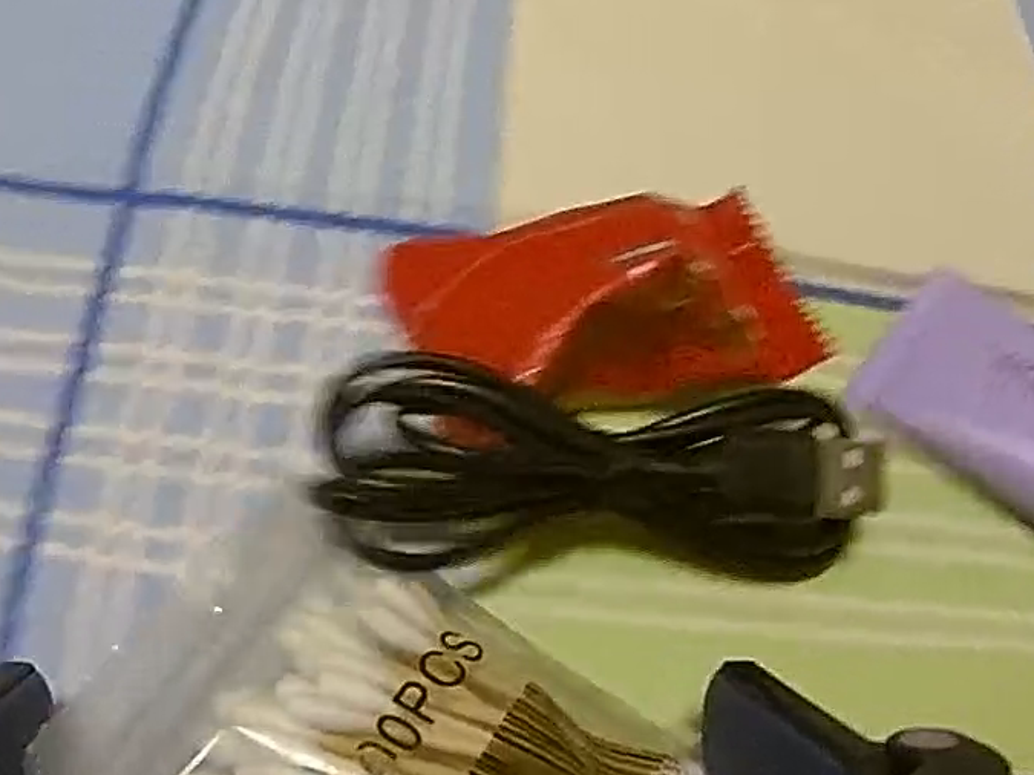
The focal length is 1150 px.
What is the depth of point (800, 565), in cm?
18.6
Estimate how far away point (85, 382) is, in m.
0.197
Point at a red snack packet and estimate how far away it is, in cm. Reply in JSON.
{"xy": [631, 297], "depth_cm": 18.2}
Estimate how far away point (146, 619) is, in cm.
17.2
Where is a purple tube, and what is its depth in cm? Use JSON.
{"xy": [962, 380], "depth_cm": 19.8}
